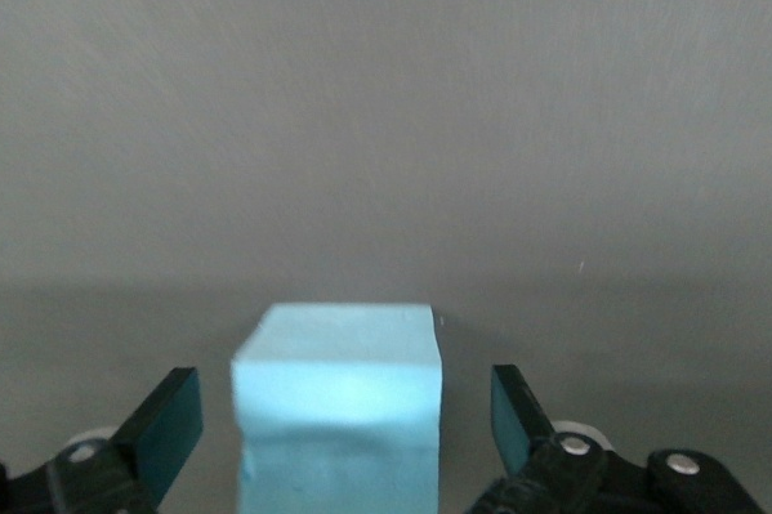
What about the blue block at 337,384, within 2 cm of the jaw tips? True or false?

False.

